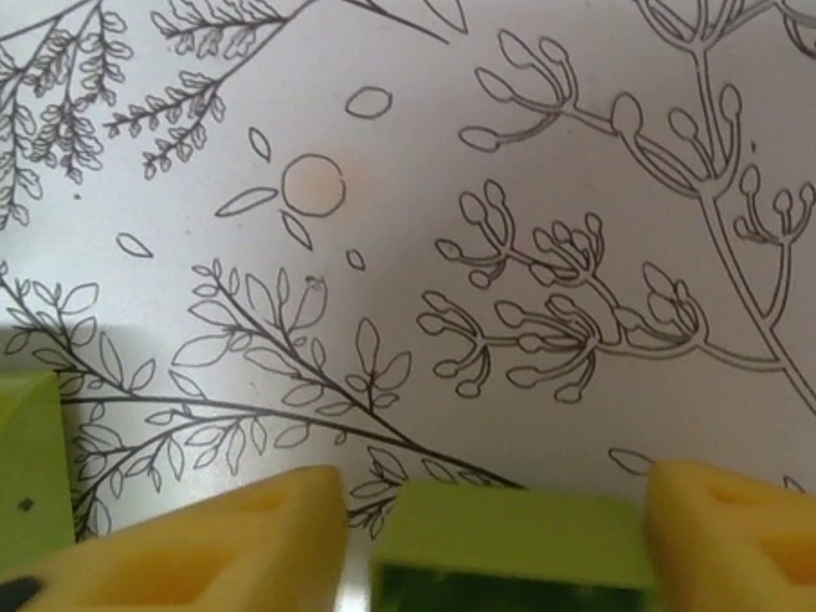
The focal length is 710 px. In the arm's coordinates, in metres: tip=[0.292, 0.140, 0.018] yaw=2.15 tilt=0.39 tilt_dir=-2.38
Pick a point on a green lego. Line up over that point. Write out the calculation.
Green lego: at (485, 571)
Going straight down, the gripper lands at: (496, 495)
Offset right in the image ≈ 0.000 m
Offset up in the image ≈ -0.001 m
Image right, in the arm's axes = (cos(yaw), sin(yaw)) = (cos(2.15), sin(2.15)) = (-0.547, 0.837)
Image up, in the arm's axes = (-sin(yaw), cos(yaw)) = (-0.837, -0.547)
Move = offset right × image right + offset up × image up = 0.000 × (-0.547, 0.837) + (-0.001) × (-0.837, -0.547) = (0.001, 0.001) m
Goal = tip + move = (0.292, 0.140) + (0.001, 0.001) = (0.293, 0.141) m
Length of the move = √(0.001² + 0.001²) = 0.001 m
Lined up already (within 0.02 m)? 0.001 < 0.02, so yes
